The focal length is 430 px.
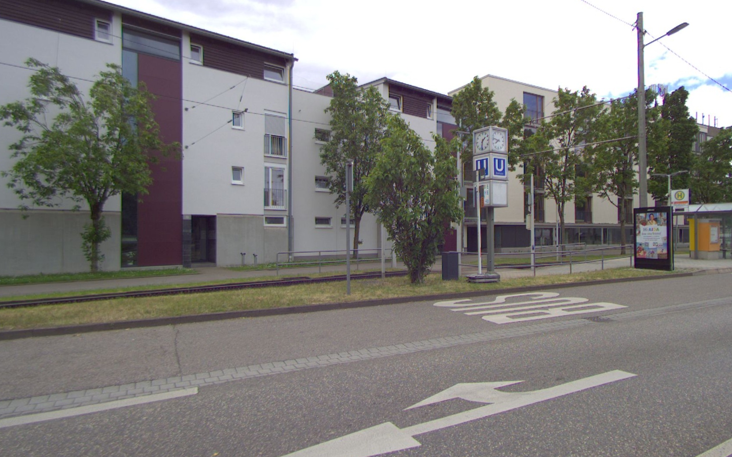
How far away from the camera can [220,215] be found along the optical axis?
21.5 meters

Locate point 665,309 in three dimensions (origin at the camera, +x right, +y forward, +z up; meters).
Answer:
(6.18, 8.62, -1.61)

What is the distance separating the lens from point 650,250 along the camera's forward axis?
53.0 feet

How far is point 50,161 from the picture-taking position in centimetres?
1459

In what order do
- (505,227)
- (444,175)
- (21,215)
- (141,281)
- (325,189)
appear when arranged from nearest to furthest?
(444,175) < (141,281) < (21,215) < (325,189) < (505,227)

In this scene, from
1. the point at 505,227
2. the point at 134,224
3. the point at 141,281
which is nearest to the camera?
the point at 141,281

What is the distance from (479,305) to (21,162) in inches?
622

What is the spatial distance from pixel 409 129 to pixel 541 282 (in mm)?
5444

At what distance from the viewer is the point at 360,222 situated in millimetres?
27294

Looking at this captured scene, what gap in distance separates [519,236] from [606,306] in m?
25.6

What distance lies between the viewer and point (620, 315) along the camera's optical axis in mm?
8252

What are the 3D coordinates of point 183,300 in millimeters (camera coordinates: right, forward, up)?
(-3512, 8431, -1339)

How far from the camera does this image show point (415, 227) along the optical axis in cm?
1085

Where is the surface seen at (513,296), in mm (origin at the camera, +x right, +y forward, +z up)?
(3482, 9998, -1547)

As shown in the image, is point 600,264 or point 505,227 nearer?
point 600,264

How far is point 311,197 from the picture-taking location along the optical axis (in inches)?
992

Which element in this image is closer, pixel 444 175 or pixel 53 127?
pixel 444 175

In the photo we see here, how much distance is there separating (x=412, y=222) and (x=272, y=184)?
14541mm

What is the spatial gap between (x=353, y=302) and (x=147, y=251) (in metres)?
14.3

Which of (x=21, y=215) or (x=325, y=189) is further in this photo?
(x=325, y=189)

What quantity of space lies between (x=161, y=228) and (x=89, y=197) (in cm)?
372

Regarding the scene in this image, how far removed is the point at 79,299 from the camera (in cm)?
952

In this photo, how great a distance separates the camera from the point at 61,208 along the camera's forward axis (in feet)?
58.5
